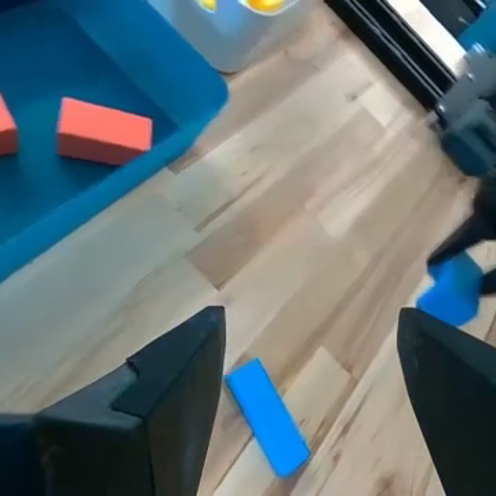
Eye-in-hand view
If the gripper moved left, as seen from its wrist camera, would that carry it toward the red block at (x=105, y=135)? -> Yes
If you swept your eyes up from the bottom edge of the picture, which of the red block at (x=105, y=135) or the smooth blue block at (x=255, y=393) would you come to first? -> The smooth blue block
If the smooth blue block at (x=255, y=393) were exchanged with the red block at (x=105, y=135), would the smooth blue block at (x=255, y=393) have to travel leftward in the camera's view? -> Yes
